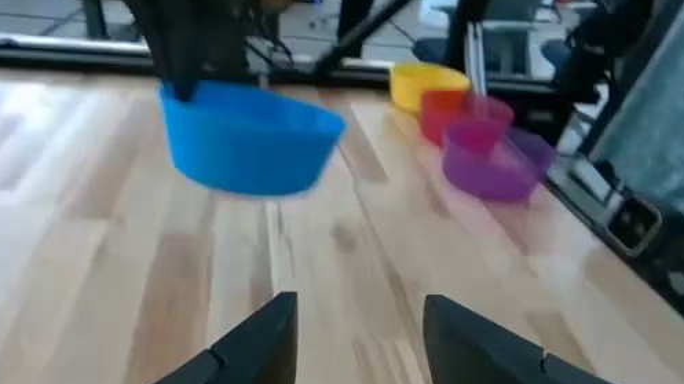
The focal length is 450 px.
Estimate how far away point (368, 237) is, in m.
0.42
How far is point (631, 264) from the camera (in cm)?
41.3
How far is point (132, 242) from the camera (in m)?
0.38
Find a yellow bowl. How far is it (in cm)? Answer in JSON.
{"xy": [417, 76], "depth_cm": 69.5}
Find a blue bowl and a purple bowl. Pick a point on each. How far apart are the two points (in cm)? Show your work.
Blue bowl: at (252, 138), depth ≈ 24.3 cm
Purple bowl: at (500, 172), depth ≈ 48.8 cm
Gap across the image ≈ 23.4 cm
Depth gap = 48.8 − 24.3 = 24.5 cm
Total distance = √(gap across the image² + depth gap²) = √(23.4² + 24.5²) = 33.9 cm
